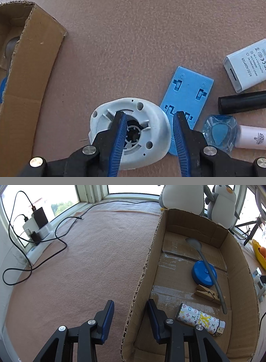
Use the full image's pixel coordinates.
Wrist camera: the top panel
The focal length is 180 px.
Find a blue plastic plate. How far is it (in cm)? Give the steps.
Location: (189, 92)
Edge pixels: (160, 103), (197, 119)
Size in the image = √((197 − 160)² + (119 − 103)²) = 40 px
Real size ≈ 3.7 cm
Depth = focal length × real size ÷ size in the image = 180 × 3.7 ÷ 40 = 16.6 cm
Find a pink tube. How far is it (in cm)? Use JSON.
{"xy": [265, 138], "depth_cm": 11.9}
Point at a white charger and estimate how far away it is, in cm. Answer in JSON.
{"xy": [253, 66], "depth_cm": 13.6}
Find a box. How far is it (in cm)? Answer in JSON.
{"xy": [32, 72], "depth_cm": 16.8}
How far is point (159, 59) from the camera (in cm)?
18.0
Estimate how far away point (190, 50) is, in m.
0.176
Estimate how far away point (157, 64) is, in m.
0.179
